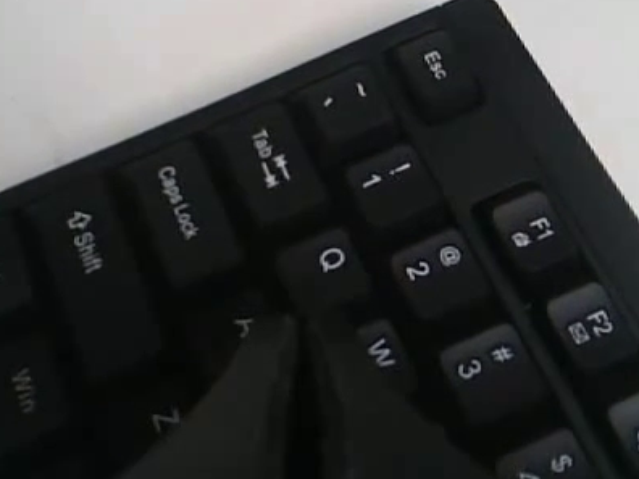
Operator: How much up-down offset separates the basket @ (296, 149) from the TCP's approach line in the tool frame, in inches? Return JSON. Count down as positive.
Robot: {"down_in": null}
